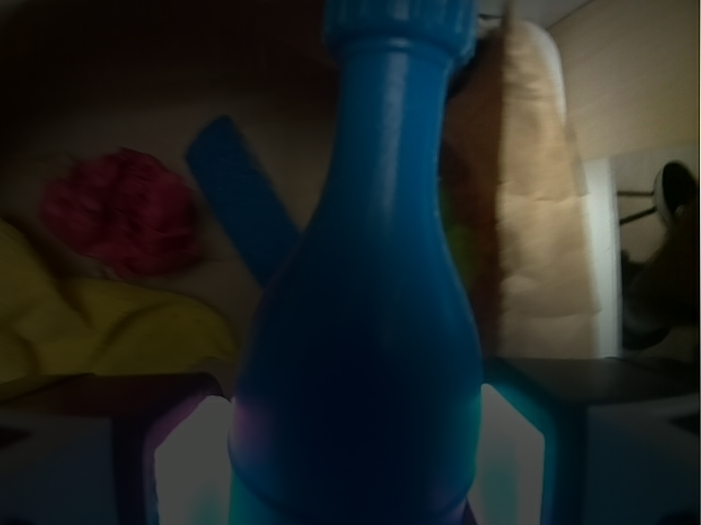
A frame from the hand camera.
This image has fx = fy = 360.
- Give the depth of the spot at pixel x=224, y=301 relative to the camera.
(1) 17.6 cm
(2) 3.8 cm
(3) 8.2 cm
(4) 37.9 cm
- 1
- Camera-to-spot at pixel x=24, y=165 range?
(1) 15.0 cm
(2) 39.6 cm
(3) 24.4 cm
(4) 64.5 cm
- 1
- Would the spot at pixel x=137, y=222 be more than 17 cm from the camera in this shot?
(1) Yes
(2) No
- 2
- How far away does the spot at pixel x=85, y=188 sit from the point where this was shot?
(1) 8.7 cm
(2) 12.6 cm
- 2
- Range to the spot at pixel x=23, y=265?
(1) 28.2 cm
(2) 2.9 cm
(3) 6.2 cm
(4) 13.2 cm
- 4
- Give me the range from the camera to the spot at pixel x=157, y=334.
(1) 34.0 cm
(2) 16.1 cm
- 2
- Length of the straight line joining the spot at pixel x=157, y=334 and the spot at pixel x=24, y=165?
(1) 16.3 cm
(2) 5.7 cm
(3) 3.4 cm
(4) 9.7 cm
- 4
